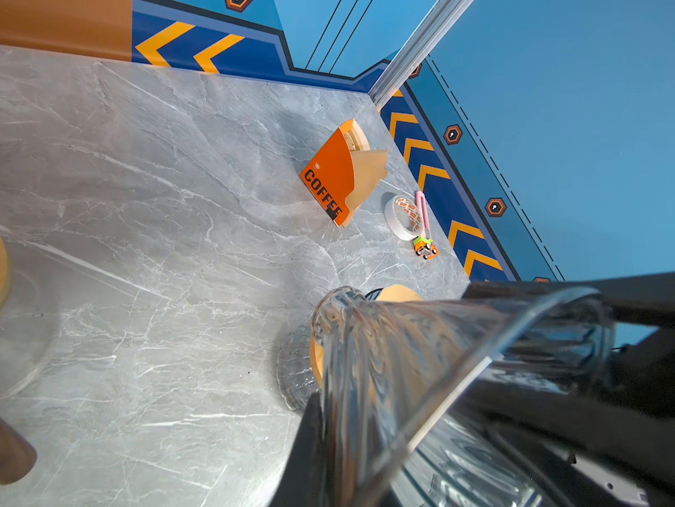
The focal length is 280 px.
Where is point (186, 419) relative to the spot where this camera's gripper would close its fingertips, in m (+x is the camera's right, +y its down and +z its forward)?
(-0.150, 0.108, 0.192)

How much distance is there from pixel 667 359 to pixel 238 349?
0.34 m

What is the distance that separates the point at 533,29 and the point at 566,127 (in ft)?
0.63

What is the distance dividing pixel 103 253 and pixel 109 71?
248mm

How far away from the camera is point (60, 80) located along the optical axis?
0.33 metres

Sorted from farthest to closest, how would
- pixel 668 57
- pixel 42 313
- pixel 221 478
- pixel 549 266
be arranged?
pixel 549 266
pixel 668 57
pixel 221 478
pixel 42 313

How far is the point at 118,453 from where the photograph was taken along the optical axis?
0.25 m

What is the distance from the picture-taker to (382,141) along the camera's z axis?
0.70m

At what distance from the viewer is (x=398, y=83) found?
75.6 cm

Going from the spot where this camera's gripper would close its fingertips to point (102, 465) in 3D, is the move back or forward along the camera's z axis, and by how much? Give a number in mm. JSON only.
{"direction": "forward", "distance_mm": 148}

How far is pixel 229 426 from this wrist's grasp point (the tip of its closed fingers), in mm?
270

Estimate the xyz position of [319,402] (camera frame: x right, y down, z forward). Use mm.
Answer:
(-5, 43, 88)

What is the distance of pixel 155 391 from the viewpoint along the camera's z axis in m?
0.28

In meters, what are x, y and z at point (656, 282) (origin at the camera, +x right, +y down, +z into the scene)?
(0.098, 0.008, 0.089)

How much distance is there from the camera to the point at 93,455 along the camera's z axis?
0.795ft

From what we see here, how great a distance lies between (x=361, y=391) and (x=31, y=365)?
1.035 feet

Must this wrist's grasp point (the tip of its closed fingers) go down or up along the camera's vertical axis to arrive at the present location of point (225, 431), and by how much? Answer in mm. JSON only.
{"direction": "down", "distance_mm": 127}

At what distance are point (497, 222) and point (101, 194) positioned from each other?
29.55 inches

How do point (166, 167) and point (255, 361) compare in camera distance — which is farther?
point (166, 167)

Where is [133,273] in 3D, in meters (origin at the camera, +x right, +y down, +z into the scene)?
(-0.223, 0.020, 0.306)

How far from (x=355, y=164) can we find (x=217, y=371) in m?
0.33

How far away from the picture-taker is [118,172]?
1.096ft

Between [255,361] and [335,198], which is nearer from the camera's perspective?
[255,361]

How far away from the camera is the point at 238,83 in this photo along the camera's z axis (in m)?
0.50

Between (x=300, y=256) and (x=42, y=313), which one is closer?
(x=42, y=313)

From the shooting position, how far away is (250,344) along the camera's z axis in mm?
350

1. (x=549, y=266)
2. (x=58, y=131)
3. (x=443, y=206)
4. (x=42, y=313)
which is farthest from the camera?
(x=443, y=206)
